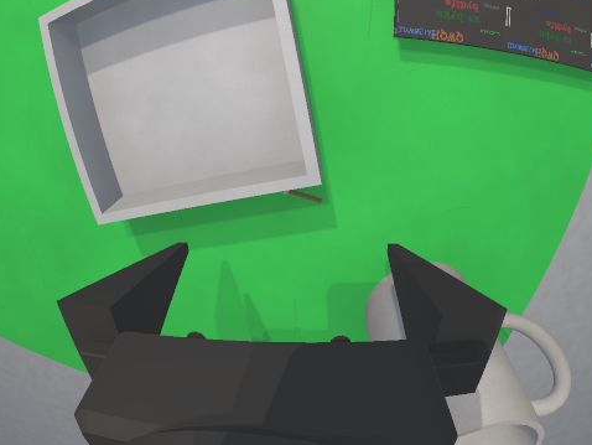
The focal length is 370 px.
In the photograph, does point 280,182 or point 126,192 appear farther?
point 126,192

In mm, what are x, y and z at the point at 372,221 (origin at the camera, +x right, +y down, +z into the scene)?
(41, -1, 196)

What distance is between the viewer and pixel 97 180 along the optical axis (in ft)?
0.56

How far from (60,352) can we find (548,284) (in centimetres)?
138.1

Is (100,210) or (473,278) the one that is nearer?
(100,210)

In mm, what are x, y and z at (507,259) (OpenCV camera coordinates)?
(133, 25, 204)

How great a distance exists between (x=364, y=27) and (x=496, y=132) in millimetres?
88

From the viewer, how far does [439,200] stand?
0.619 feet

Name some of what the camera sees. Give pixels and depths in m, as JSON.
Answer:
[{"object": "bolt", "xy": [304, 195], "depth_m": 0.188}, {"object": "tray", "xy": [183, 82], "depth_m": 0.165}]

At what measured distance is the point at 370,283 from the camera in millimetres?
214

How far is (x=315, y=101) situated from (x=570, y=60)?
13.9 centimetres

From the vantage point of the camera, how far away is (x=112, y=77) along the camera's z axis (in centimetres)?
16.4

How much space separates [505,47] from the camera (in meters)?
0.14

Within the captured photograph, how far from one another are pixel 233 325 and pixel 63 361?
187 millimetres

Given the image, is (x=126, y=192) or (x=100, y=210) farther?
(x=126, y=192)

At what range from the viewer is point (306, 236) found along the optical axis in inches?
7.97

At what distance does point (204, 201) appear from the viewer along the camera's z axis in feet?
0.54

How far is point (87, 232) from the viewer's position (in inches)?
8.27
